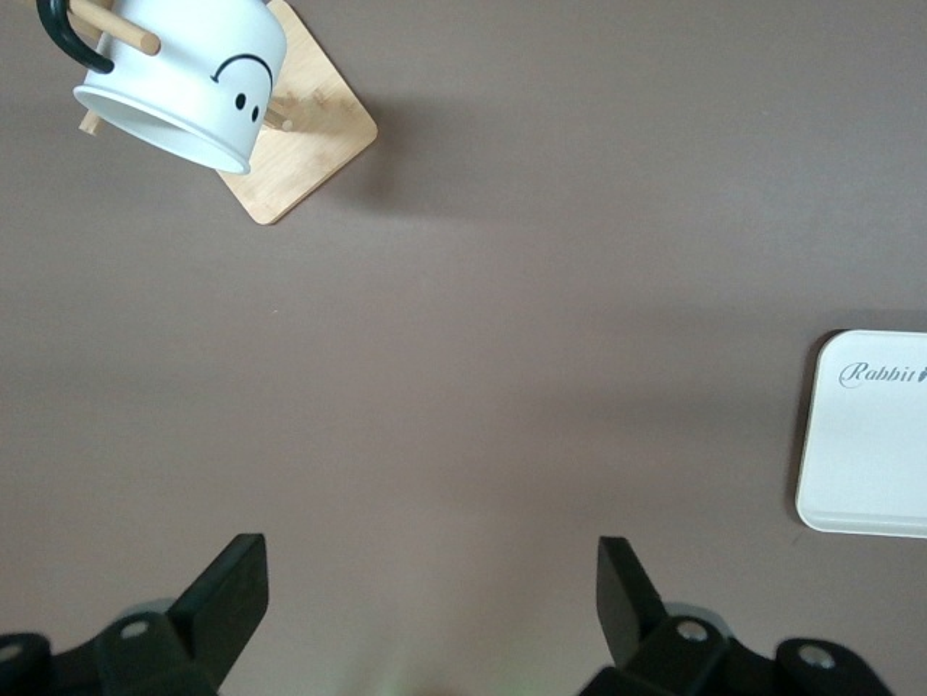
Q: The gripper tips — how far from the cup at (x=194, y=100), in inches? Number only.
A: 10.6
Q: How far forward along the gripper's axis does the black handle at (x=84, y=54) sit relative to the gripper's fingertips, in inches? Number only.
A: 5.1
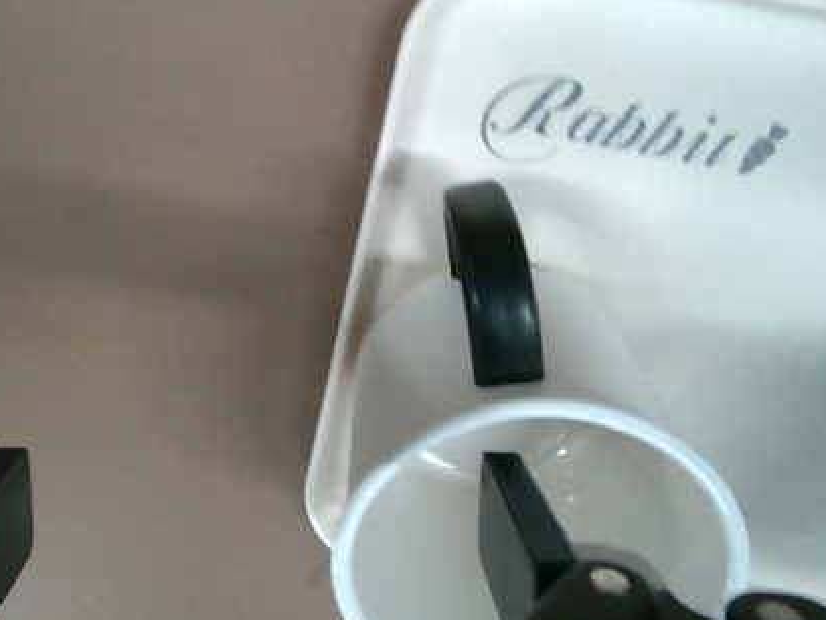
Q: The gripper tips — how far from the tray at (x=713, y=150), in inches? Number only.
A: 6.5
